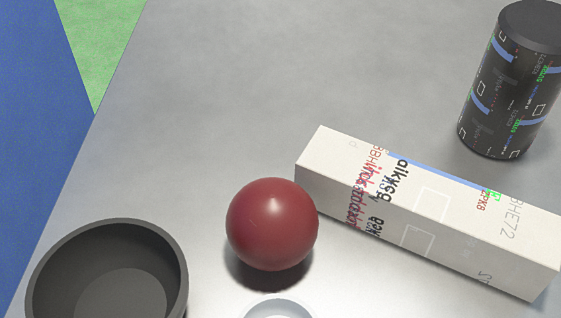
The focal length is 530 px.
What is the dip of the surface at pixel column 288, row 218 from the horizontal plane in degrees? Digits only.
34

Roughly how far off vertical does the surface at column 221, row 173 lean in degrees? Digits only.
90

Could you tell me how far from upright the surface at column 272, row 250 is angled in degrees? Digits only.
26

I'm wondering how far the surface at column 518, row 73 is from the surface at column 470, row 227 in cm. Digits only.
12

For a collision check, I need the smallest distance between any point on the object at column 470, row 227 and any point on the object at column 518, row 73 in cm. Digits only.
7

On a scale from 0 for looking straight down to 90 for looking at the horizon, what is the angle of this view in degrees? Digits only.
40

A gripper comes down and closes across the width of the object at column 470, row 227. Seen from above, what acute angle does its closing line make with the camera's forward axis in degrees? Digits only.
27

